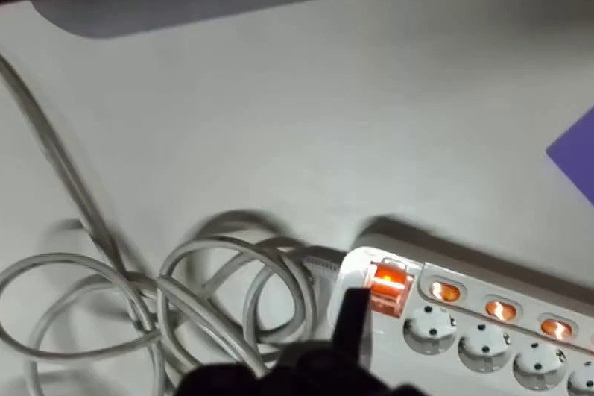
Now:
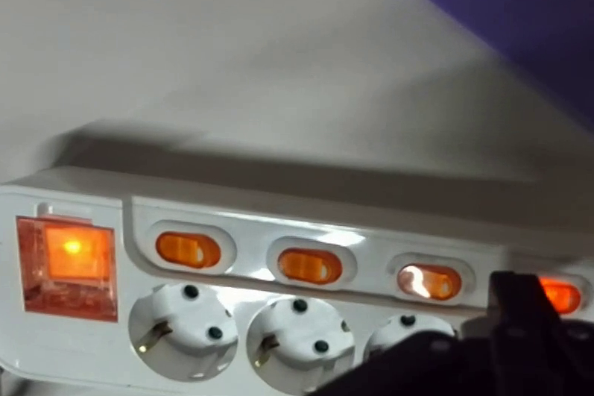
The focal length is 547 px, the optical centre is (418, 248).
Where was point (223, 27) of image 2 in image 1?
[474, 182]
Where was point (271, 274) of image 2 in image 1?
[480, 310]
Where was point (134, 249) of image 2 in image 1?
[419, 286]
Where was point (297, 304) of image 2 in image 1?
[479, 326]
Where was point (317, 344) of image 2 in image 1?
[484, 348]
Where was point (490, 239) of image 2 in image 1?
[588, 313]
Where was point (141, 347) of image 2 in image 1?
[403, 333]
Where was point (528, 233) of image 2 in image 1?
out of view
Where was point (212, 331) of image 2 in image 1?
[431, 330]
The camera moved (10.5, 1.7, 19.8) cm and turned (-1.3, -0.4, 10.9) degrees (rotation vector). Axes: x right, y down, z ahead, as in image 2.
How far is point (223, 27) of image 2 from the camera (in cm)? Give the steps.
Match in image 1: (474, 182)
Lens distortion: small
With the camera's turn undone = (474, 182) rotated by (1.3, 0.4, -10.9) degrees = (463, 160)
Disparity in x = 463 - 223 = 240 px
Pixels from centre = 463 - 418 = 45 px
Depth = (focal length * move right - pixels from centre * move ahead) / disparity = (547 * 10.5 - 45 * 19.8) / 240 = (5743.5 - 891) / 240 = 4852.5 / 240 = 20.2 cm
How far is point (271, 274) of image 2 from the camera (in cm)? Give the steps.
Match in image 1: (480, 310)
Lens distortion: small
With the camera's turn undone = (480, 310) rotated by (1.3, 0.4, -10.9) degrees = (493, 284)
Disparity in x = 493 - 271 = 222 px
Pixels from centre = 493 - 418 = 75 px
Depth = (focal length * move right - pixels from centre * move ahead) / disparity = (547 * 10.5 - 75 * 19.8) / 222 = (5743.5 - 1485) / 222 = 4258.5 / 222 = 19.2 cm
